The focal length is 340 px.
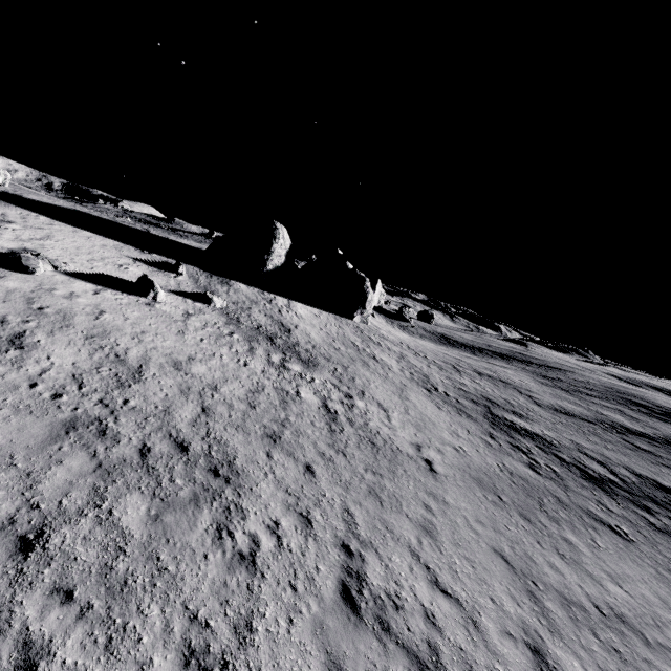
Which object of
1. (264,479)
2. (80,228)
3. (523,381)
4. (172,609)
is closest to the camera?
(172,609)

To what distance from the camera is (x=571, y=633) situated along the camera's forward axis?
8453 millimetres

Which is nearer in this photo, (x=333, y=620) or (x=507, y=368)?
(x=333, y=620)

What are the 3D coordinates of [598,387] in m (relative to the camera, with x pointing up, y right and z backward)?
(-8.02, 40.61, -51.88)

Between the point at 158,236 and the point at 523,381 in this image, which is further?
the point at 523,381

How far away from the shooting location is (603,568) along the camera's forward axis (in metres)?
11.5

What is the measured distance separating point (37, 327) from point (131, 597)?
11.1m

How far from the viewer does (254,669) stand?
5543 mm

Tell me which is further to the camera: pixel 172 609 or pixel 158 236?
pixel 158 236

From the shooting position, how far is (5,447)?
25.0 ft

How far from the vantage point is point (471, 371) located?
124ft

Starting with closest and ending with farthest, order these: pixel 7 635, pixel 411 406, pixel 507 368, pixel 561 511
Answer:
pixel 7 635
pixel 561 511
pixel 411 406
pixel 507 368

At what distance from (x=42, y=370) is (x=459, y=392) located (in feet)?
86.5

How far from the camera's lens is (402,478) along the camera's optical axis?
12844 millimetres

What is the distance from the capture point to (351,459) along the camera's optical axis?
12898mm

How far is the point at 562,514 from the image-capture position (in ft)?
46.5

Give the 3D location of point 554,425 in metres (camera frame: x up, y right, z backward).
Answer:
(-7.18, 17.52, -26.89)

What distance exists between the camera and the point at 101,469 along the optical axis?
8.12m

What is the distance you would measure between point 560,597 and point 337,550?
22.2ft

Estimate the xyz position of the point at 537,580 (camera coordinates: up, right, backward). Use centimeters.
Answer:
(-724, 597, -992)

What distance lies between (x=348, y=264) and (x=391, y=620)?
3637cm

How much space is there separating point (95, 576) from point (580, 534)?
15.9 m

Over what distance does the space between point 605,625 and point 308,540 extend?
843cm
